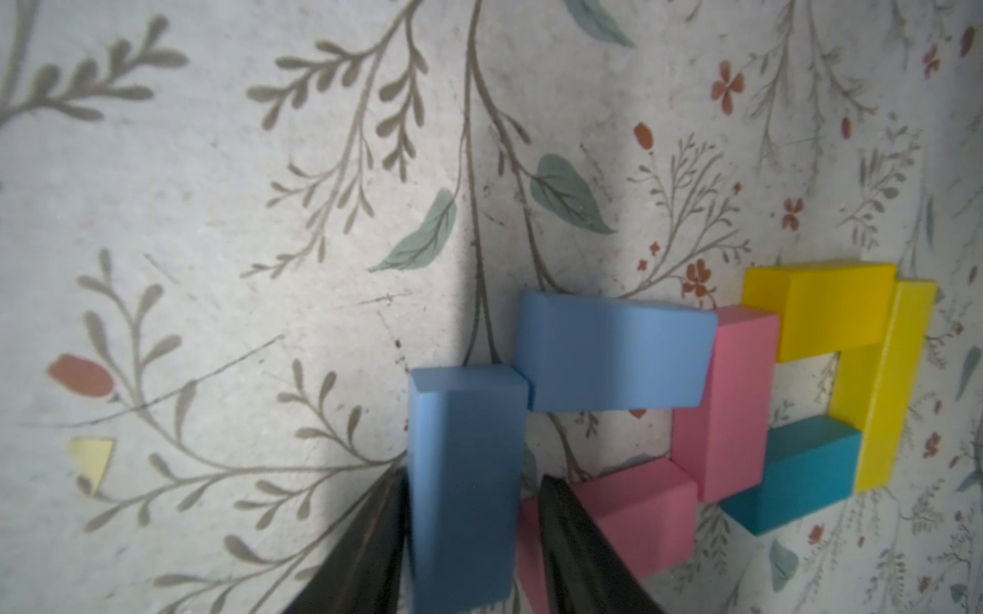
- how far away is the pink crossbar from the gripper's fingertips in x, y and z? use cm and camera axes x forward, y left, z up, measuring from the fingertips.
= (2.2, -8.5, 0.7)
